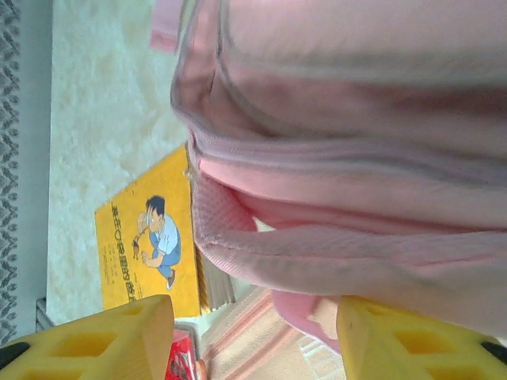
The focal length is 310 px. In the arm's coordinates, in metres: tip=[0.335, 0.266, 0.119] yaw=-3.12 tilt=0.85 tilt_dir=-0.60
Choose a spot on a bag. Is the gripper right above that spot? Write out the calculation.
Bag: at (282, 127)
Where the gripper would land: (386, 256)
Error right in the picture ~ -0.038 m
Error up in the picture ~ 0.071 m
Picture right, in the arm's axes = (cos(yaw), sin(yaw)) = (cos(-3.12), sin(-3.12)) = (-1.000, -0.022)
Picture up, in the arm's axes = (-sin(yaw), cos(yaw)) = (0.022, -1.000)
Move = error right * picture right + error up * picture up = -0.038 * (-1.000, -0.022) + 0.071 * (0.022, -1.000) = (0.040, -0.070) m
New position = tip + move = (0.335, 0.266) + (0.040, -0.070) = (0.375, 0.196) m
Distance to move = sqrt(0.040**2 + (-0.070)**2) = 0.081 m
Lined up (within 0.02 m)? 0.081 >= 0.02, so no
